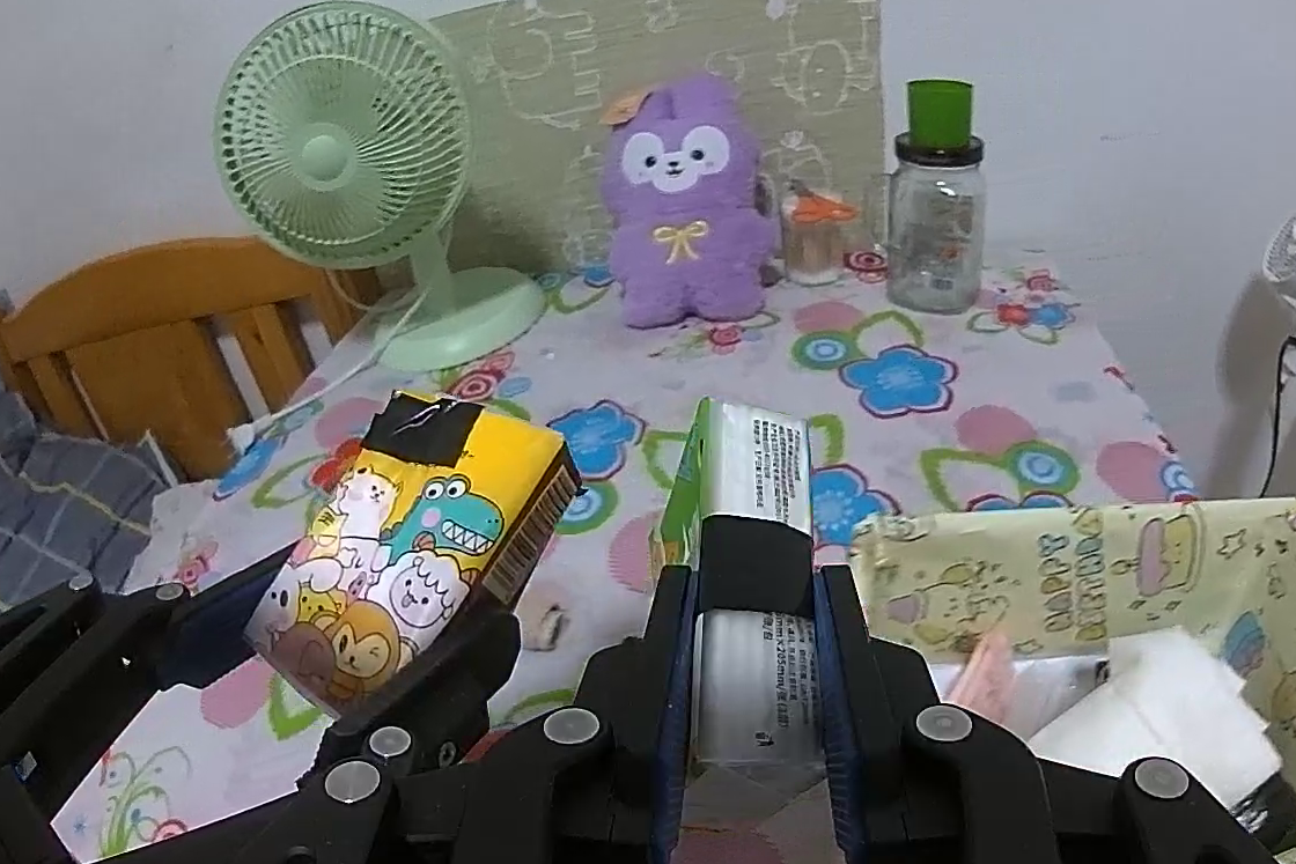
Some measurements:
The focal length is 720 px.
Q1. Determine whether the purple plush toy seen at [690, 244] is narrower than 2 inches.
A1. no

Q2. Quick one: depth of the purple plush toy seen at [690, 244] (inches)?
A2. 22.0 inches

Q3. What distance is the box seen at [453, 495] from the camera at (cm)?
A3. 13.6 centimeters

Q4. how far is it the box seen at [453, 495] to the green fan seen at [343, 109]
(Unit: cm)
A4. 41.6 centimeters

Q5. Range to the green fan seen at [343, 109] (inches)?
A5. 15.9 inches

